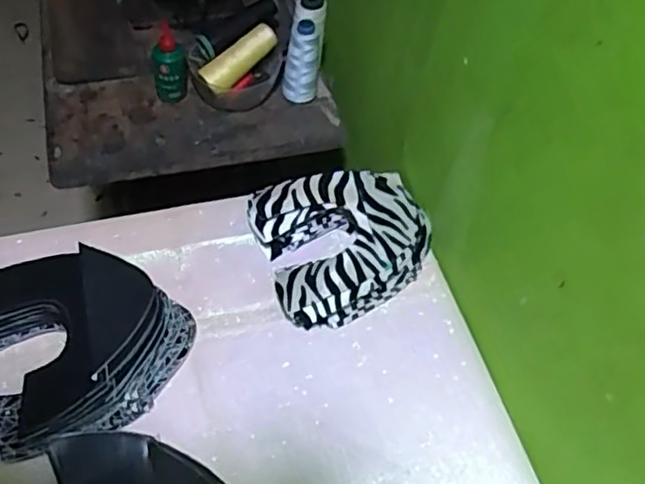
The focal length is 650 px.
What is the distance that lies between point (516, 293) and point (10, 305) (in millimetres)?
496

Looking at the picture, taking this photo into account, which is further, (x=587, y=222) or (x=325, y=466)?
(x=325, y=466)

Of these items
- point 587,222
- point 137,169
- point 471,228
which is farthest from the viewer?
point 137,169

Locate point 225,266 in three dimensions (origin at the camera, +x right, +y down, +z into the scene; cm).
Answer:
(-11.1, 2.8, 72.9)

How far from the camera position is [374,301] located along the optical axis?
0.720 metres

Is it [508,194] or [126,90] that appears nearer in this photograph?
[508,194]

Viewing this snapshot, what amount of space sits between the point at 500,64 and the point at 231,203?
1.075ft

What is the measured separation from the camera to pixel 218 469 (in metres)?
0.600

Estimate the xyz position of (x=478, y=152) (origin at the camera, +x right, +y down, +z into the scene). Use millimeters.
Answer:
(152, -90, 685)

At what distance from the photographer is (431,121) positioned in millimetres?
787

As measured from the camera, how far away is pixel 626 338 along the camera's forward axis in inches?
19.45

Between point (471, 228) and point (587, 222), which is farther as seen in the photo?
point (471, 228)

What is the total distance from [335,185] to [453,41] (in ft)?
0.621

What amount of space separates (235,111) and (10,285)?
0.385 meters

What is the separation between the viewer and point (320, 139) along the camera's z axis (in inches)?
34.19

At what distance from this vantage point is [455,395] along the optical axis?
679 mm

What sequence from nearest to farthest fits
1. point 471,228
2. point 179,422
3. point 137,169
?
point 179,422
point 471,228
point 137,169

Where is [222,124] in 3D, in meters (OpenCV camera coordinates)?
(-0.137, -0.159, 0.868)

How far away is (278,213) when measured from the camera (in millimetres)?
710

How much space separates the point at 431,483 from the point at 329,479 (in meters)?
0.094

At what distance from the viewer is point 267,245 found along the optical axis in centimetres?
73.7

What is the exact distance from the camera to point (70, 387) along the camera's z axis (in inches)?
23.87

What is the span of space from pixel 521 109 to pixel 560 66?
74mm
